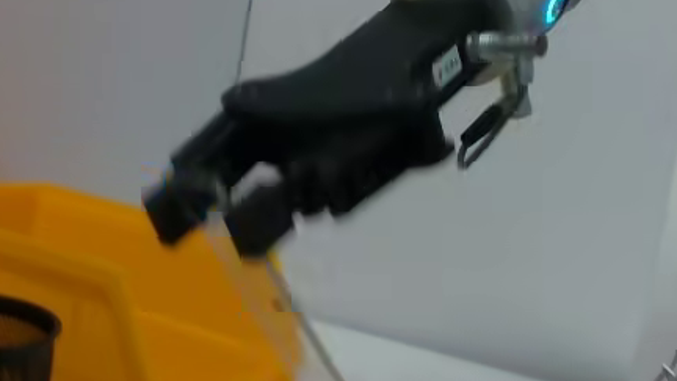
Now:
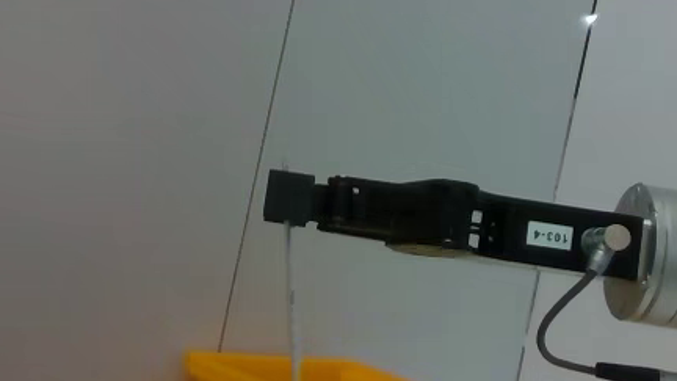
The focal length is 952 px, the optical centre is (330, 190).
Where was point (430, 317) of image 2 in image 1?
[128, 135]
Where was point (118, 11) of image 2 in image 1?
out of view
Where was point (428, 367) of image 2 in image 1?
[129, 184]
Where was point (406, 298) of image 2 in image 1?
[101, 117]
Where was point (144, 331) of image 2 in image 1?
out of view
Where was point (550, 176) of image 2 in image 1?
out of view
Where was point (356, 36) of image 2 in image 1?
out of view
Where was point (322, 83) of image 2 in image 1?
out of view
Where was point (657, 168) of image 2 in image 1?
out of view
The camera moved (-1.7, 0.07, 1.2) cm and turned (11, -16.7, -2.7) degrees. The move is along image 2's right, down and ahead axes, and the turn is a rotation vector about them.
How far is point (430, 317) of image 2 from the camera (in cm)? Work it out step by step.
Match in image 1: (128, 135)
Lens distortion: small
Without the rotation = (128, 135) rotated by (-11, 16.7, 2.7) degrees = (407, 316)
Shift in x = 407 − 430 = -23 px
Pixels from centre = 407 − 330 = 77 px
Depth = (focal length × move right − pixels from centre × move ahead) / shift = (952 × (-1.7) − 77 × 1.2) / (-23) = (-1618.4 − 92.4) / (-23) = -1710.8 / (-23) = 74.4 cm
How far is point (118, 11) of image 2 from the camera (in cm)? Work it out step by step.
Match in image 1: out of view, so can't triangulate
Depth ≈ 48.0 cm
